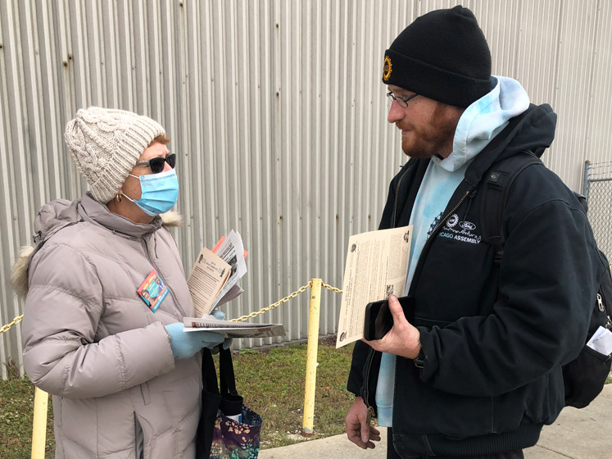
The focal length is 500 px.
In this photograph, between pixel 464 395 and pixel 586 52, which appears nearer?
pixel 464 395

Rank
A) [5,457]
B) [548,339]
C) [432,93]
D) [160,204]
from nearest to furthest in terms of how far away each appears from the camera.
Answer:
[548,339], [432,93], [160,204], [5,457]

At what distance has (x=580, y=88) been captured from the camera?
9606 mm

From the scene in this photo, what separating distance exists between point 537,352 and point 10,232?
4.77 meters

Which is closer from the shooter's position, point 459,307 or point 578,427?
point 459,307

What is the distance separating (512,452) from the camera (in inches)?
70.9

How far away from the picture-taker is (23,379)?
193 inches

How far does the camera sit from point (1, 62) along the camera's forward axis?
15.1 ft

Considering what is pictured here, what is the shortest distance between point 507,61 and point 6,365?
320 inches

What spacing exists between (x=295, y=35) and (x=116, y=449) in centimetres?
520

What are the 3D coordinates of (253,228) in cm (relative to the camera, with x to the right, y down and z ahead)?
(-63, -1, 607)

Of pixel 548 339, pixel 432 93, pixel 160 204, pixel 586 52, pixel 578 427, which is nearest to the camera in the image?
pixel 548 339

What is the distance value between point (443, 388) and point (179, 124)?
14.8ft

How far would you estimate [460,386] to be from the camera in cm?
167

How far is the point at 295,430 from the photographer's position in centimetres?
445

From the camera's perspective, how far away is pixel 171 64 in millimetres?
5317

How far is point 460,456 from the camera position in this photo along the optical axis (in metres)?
1.80

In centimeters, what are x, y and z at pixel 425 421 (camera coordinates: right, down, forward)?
(42, 68, 178)

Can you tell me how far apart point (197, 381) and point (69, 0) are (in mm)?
4250

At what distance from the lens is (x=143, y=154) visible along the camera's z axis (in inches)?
85.1

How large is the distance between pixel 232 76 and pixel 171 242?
3694 millimetres

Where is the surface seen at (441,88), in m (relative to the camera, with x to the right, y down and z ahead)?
(0.49, -0.51, 1.83)
